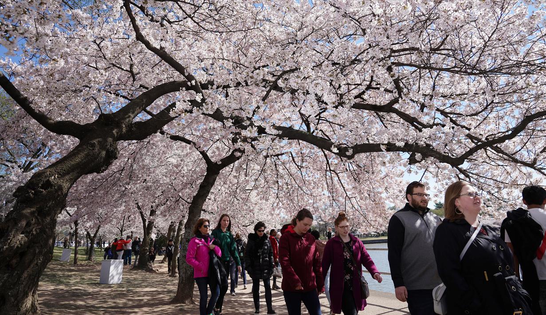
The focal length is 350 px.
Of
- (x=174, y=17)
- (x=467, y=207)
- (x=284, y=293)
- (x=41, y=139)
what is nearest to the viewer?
(x=467, y=207)

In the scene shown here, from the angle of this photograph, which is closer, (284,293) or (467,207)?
(467,207)

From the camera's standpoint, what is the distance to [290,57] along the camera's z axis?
726 cm

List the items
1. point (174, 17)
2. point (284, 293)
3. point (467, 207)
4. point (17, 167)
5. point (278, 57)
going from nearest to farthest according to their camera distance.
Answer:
point (467, 207)
point (284, 293)
point (278, 57)
point (174, 17)
point (17, 167)

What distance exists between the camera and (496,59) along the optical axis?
272 inches

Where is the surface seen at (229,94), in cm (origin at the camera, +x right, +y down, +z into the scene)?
(-90, -132, 720)

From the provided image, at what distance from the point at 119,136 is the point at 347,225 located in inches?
171

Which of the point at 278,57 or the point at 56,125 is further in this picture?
the point at 278,57

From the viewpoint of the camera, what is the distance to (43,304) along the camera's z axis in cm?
731

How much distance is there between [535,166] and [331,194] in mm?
6550

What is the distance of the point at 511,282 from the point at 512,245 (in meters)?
1.35

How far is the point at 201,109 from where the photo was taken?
705cm

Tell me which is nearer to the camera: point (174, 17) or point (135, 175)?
point (174, 17)

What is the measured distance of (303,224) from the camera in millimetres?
4363

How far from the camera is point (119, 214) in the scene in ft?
55.6

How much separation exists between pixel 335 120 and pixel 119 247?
59.1 ft

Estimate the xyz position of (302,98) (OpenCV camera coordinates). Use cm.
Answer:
(58, -117, 681)

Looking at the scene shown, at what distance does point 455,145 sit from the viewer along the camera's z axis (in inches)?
299

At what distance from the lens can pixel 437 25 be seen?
625 cm

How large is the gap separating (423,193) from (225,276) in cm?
399

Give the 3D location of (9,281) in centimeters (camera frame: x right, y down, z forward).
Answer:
(-333, 156, 436)

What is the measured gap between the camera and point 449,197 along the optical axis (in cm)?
277

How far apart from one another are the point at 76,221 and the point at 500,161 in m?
20.5
